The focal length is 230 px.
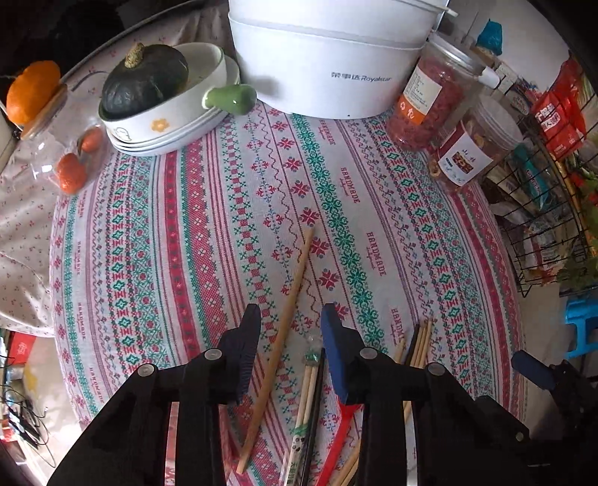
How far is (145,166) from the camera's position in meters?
0.215

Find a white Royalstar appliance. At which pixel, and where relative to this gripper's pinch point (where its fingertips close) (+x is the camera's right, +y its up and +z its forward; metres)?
[329, 64], offset (0.033, 0.203, 0.022)

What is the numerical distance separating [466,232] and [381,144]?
0.146 m

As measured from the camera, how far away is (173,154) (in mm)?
220

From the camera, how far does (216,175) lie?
21.4cm

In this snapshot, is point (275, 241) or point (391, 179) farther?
point (391, 179)

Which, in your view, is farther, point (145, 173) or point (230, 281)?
point (145, 173)

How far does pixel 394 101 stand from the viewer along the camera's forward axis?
0.696 feet

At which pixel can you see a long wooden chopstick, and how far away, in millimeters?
(287,311), 183 millimeters

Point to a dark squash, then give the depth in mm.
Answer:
(146, 82), 139 mm

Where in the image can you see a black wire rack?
(553, 209)

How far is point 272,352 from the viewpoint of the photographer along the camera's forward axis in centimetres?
17.3

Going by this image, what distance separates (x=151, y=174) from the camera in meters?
0.211

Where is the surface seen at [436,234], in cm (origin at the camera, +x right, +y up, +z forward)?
(15.4, 2.0, 21.1)

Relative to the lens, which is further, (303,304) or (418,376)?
(303,304)

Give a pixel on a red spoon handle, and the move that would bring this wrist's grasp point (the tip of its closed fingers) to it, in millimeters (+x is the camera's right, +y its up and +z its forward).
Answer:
(342, 430), offset (44, -121, 22)

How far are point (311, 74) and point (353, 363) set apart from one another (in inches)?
9.00

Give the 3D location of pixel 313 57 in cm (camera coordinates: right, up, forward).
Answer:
(1.9, 17.2, 14.7)

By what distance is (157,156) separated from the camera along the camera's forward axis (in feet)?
0.723

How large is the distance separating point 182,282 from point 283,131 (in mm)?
190

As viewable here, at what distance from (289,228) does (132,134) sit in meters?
0.187

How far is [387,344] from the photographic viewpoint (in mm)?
178
